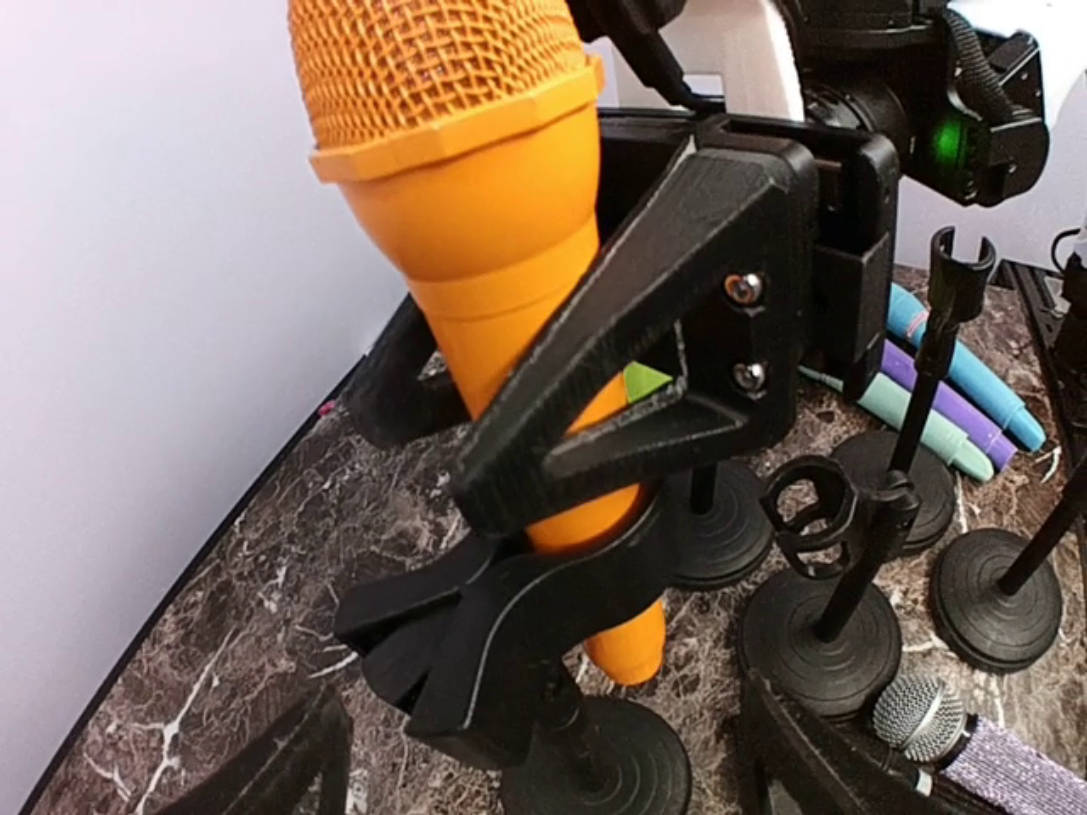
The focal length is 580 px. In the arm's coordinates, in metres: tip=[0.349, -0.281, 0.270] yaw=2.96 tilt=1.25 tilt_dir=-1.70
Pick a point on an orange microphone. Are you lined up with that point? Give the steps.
Orange microphone: at (450, 109)
Where the gripper would land if lowered vertically: below the picture
Error right in the picture ~ 0.002 m
Error up in the picture ~ 0.048 m
Picture right, in the arm's axes = (cos(yaw), sin(yaw)) = (cos(2.96), sin(2.96)) = (-0.984, 0.181)
Picture up, in the arm's axes = (-sin(yaw), cos(yaw)) = (-0.181, -0.984)
Move = error right * picture right + error up * picture up = 0.002 * (-0.984, 0.181) + 0.048 * (-0.181, -0.984) = (-0.011, -0.047) m
Target = tip + move = (0.349, -0.281) + (-0.011, -0.047) = (0.338, -0.328) m
Distance to move = sqrt((-0.011)**2 + (-0.047)**2) = 0.048 m
Lined up (within 0.02 m)? 0.048 >= 0.02, so no
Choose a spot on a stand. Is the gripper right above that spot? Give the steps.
Stand: at (997, 603)
Where the gripper would land if lowered vertically: below the picture
Error right in the picture ~ 0.274 m
Error up in the picture ~ 0.092 m
Picture right, in the arm's axes = (cos(yaw), sin(yaw)) = (cos(2.96), sin(2.96)) = (-0.984, 0.181)
Picture up, in the arm's axes = (-sin(yaw), cos(yaw)) = (-0.181, -0.984)
Move = error right * picture right + error up * picture up = 0.274 * (-0.984, 0.181) + 0.092 * (-0.181, -0.984) = (-0.286, -0.041) m
Target = tip + move = (0.349, -0.281) + (-0.286, -0.041) = (0.063, -0.322) m
Distance to move = sqrt((-0.286)**2 + (-0.041)**2) = 0.289 m
Lined up (within 0.02 m)? 0.289 >= 0.02, so no
